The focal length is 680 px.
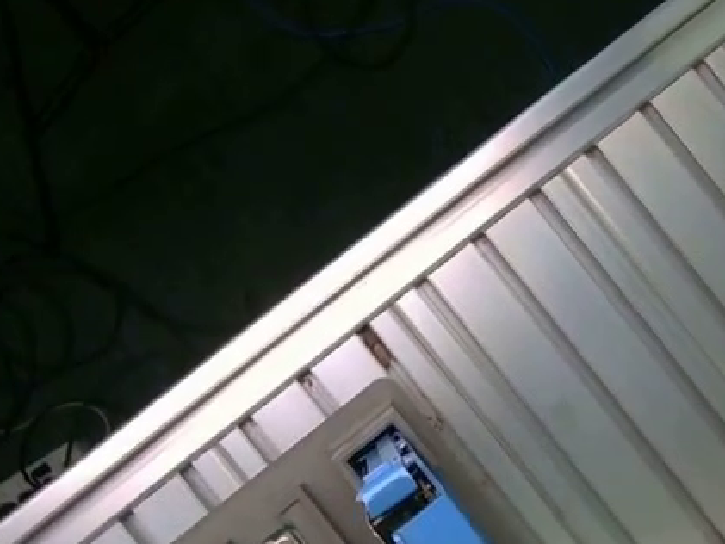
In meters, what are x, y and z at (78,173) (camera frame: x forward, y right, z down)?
(1.225, -0.496, -0.171)

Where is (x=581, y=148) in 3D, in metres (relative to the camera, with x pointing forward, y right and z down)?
(0.376, 0.120, -0.067)

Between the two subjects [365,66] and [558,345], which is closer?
[558,345]

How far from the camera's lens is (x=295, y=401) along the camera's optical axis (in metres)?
0.360

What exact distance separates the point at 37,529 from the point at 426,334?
23.0 centimetres

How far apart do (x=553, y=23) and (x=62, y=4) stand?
2.760ft

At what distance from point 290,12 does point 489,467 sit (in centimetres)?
108.2

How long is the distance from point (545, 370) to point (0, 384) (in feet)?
3.644

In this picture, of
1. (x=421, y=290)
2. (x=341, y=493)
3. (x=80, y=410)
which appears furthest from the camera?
(x=80, y=410)

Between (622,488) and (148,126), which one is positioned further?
(148,126)

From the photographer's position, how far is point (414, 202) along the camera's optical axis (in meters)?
0.372

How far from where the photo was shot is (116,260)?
1.208 metres

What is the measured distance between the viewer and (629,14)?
127.0cm

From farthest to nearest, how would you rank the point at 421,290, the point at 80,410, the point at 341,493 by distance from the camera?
the point at 80,410, the point at 421,290, the point at 341,493

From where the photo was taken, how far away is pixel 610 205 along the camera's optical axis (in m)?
0.374

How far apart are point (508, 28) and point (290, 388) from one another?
42.37 inches

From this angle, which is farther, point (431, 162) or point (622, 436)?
point (431, 162)

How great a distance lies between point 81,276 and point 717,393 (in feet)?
3.571

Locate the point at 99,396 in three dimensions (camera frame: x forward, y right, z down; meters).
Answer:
(1.182, -0.457, 0.218)

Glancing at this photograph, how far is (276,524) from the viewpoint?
0.339 m

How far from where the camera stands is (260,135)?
123.3cm

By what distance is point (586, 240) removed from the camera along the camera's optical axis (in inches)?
14.61

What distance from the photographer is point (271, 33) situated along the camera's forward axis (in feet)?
4.113
